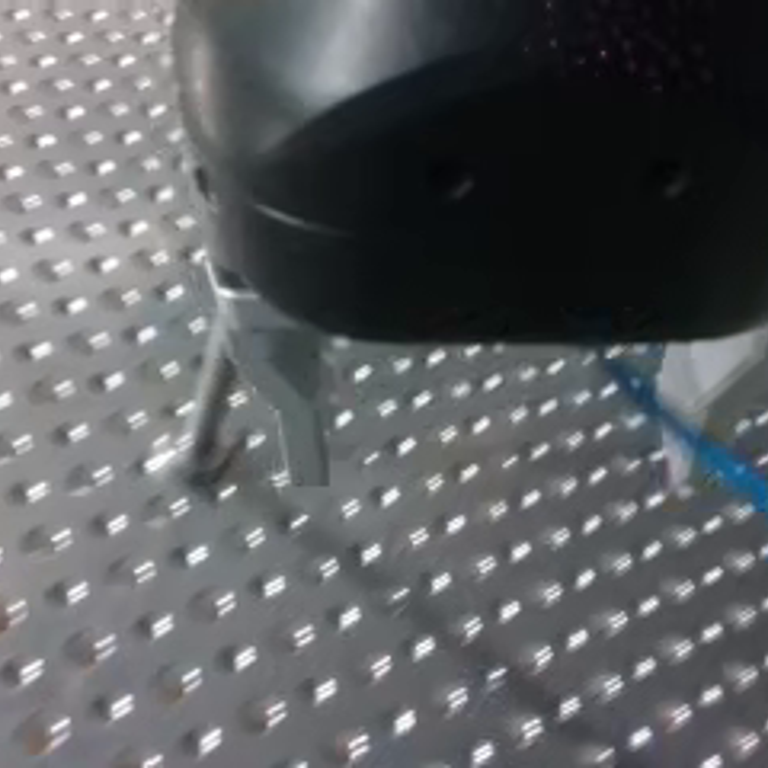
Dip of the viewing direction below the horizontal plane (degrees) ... 44
